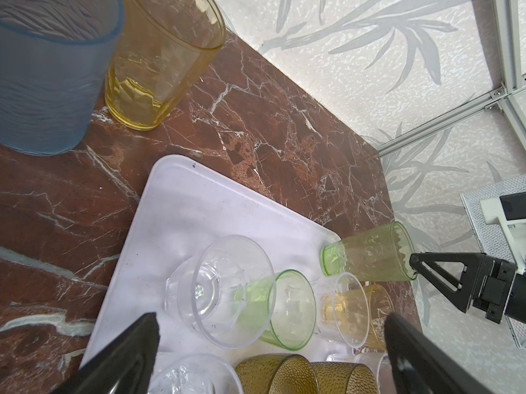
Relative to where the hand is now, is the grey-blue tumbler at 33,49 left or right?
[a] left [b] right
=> [a]
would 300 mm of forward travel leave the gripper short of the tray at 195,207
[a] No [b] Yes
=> [a]
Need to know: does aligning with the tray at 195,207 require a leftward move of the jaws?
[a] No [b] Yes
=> [b]
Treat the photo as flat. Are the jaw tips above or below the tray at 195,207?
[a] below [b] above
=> [a]
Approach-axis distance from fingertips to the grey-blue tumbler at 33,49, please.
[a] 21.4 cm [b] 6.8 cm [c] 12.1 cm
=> [b]
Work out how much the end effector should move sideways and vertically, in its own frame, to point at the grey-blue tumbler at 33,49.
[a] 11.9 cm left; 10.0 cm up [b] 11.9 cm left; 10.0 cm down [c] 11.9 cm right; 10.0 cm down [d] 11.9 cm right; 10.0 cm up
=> [a]
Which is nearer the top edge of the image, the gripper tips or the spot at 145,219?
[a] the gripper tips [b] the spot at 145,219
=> [b]
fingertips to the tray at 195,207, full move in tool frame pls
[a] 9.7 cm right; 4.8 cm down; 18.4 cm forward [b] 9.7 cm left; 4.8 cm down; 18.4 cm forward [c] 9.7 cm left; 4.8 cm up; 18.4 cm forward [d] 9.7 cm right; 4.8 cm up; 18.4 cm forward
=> [b]
